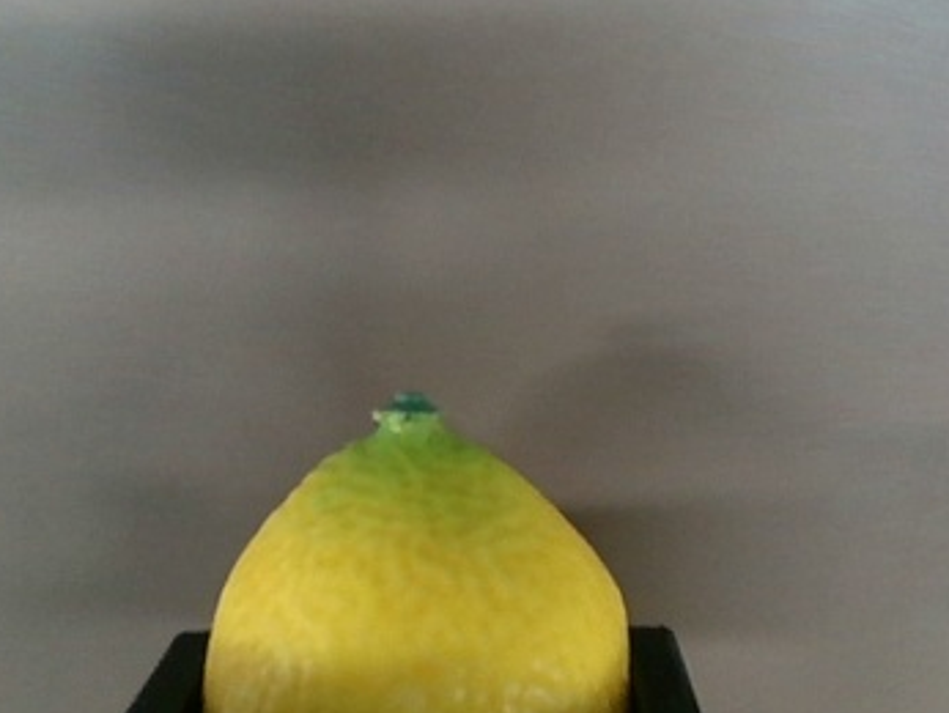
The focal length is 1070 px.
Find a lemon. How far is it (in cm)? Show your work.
Pixel: (418, 678)
Edges: (207, 666), (626, 666)
Span in the image = 626 - 207 = 419 px
Physical span ~ 5.3 cm
Distance from the camera = focal length * physical span / span in the image = 1070 * 5.3 / 419 = 13.5 cm
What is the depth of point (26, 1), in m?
0.182
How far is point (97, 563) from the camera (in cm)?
21.1
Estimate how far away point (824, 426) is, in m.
0.186
